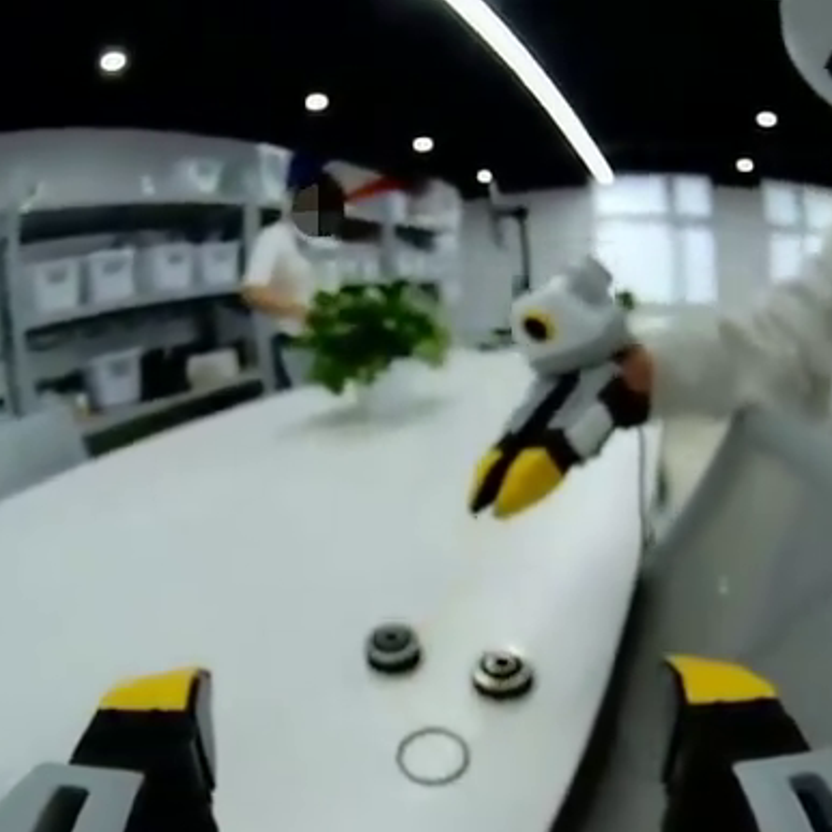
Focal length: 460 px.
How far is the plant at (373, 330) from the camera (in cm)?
101.1
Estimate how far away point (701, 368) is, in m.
0.318
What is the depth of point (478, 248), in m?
5.025
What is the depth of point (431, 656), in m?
0.327
